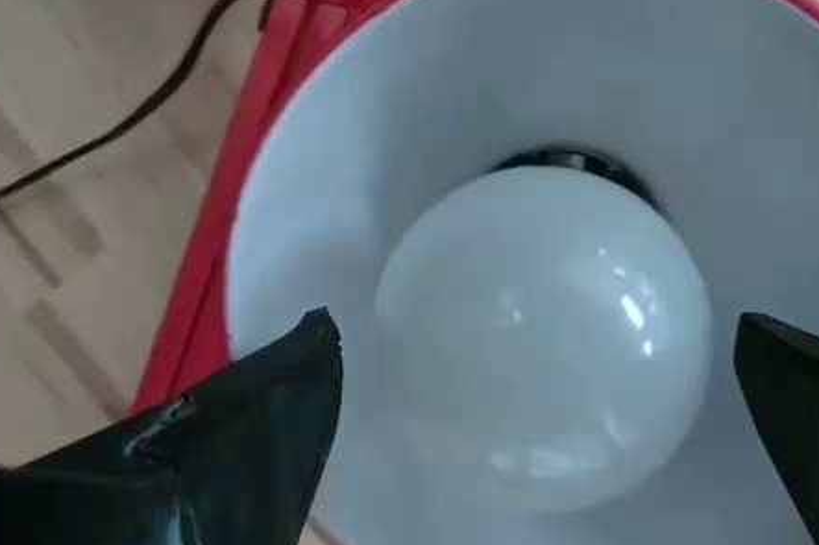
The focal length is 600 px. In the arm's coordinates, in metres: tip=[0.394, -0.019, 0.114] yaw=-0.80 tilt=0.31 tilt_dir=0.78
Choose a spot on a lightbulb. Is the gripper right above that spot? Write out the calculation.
Lightbulb: pixel (544, 337)
Spot straight below the gripper: (543, 340)
Gap right in the image ≈ 0.000 m
Gap up in the image ≈ 0.003 m
Image right, in the arm's axes = (cos(yaw), sin(yaw)) = (cos(-0.80), sin(-0.80)) = (0.697, -0.717)
Image up, in the arm's axes = (-sin(yaw), cos(yaw)) = (0.717, 0.697)
Move = gap right × image right + gap up × image up = 0.000 × (0.697, -0.717) + 0.003 × (0.717, 0.697) = (0.002, 0.002) m
Target = tip + move = (0.394, -0.019) + (0.002, 0.002) = (0.396, -0.017) m
Distance to move = √(0.002² + 0.002²) = 0.003 m
Lined up (within 0.02 m)? 0.003 < 0.02, so yes
